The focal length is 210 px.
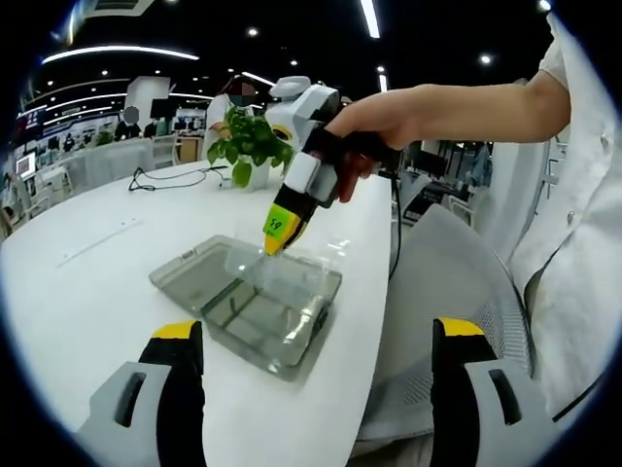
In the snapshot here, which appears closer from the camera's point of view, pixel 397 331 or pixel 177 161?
pixel 397 331

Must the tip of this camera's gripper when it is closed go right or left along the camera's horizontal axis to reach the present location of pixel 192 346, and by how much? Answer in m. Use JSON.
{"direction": "left", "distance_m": 0.055}

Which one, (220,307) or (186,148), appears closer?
(220,307)

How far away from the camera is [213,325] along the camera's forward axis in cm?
17.0

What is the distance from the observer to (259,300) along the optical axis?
0.269 meters

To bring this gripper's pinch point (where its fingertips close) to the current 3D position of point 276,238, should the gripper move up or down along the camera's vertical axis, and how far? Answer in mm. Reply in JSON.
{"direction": "up", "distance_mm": 53}

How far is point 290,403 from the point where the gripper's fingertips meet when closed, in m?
0.116

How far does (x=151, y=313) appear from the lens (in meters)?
0.189

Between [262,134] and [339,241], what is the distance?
0.431m

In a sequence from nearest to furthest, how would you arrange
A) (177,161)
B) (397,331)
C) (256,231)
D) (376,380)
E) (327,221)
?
(376,380)
(397,331)
(256,231)
(327,221)
(177,161)

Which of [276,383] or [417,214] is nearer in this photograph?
[276,383]

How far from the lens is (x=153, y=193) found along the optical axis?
1.778 feet

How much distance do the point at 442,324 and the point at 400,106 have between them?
0.593ft

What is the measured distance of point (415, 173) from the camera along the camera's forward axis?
112.13 inches

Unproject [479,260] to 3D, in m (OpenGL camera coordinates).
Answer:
(0.225, -0.038, -0.213)

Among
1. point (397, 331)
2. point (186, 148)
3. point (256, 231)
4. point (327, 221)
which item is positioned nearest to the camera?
point (397, 331)

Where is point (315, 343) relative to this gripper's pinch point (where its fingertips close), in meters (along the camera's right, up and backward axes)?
(-0.004, -0.076, -0.107)

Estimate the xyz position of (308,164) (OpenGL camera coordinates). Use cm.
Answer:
(-0.6, 5.6, -16.4)

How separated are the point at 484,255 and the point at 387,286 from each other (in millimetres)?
185

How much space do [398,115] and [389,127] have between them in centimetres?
1.7

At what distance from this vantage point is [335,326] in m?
0.252

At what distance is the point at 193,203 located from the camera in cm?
51.8

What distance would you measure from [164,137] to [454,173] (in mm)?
5546

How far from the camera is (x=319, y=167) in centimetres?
16.9

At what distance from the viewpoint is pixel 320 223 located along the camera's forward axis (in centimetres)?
54.9

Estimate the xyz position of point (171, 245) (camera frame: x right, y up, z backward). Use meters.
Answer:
(-0.282, -0.026, -0.329)

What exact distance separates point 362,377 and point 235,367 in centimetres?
13.9
